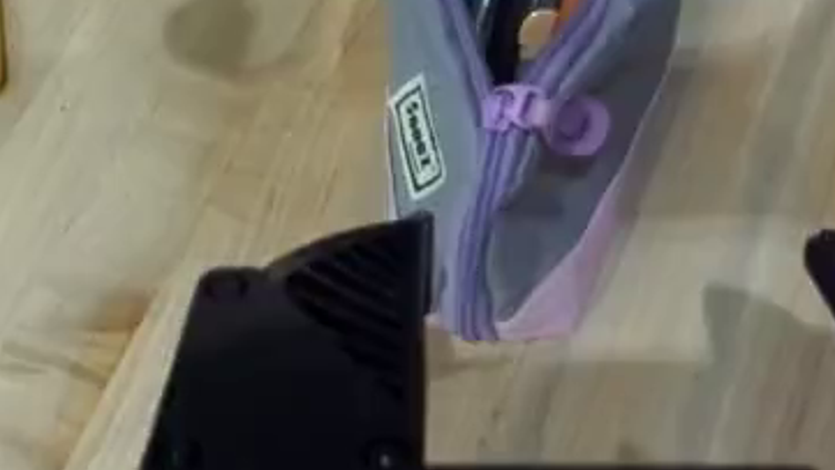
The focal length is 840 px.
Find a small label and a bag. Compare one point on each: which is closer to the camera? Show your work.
Small label: pixel (422, 156), depth ≈ 28.8 cm
Bag: pixel (510, 151), depth ≈ 24.8 cm
Comparison: 24.8 < 28.8
Closer to the camera: bag
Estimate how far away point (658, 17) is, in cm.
28.1
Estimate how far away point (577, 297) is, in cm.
30.6
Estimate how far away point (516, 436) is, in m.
0.309
